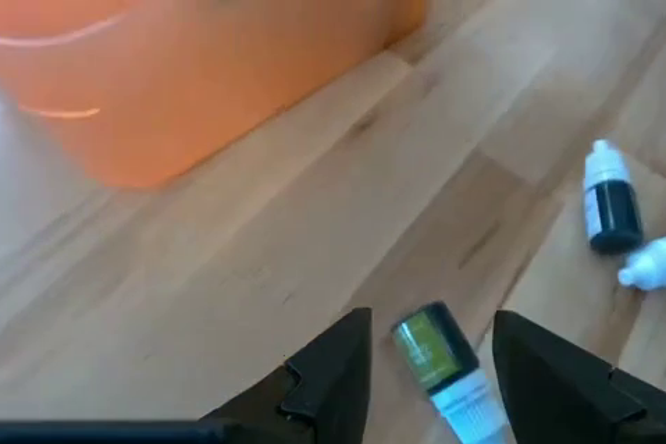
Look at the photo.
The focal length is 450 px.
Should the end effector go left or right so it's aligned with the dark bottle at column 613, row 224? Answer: My answer: right.
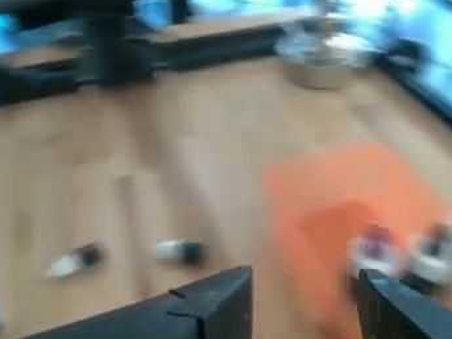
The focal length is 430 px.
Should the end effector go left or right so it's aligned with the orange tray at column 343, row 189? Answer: My answer: right.
